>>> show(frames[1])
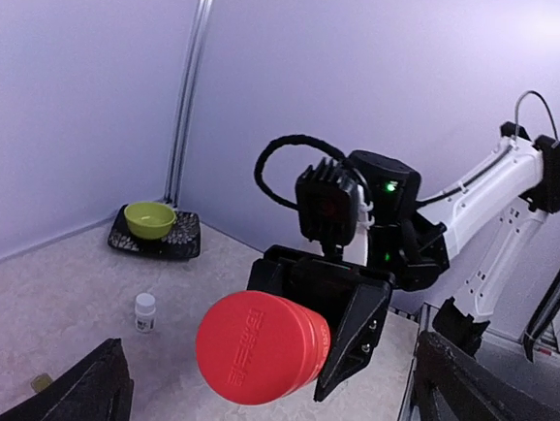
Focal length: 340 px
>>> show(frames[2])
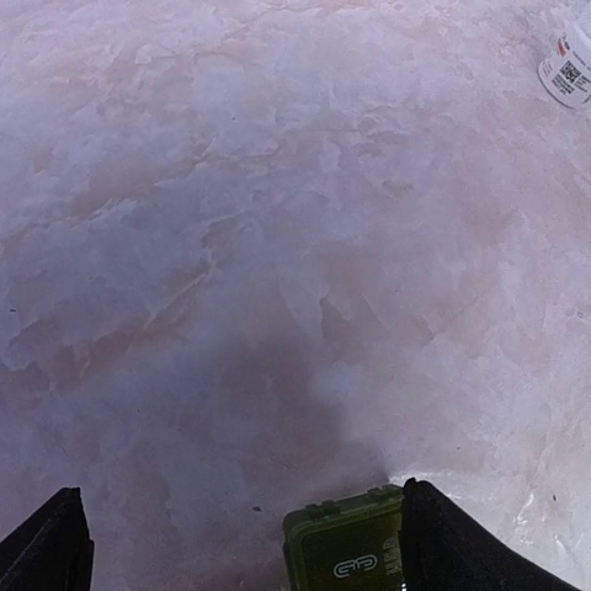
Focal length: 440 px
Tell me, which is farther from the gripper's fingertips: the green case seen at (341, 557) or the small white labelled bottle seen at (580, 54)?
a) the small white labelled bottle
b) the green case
a
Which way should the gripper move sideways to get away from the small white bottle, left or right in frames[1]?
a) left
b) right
b
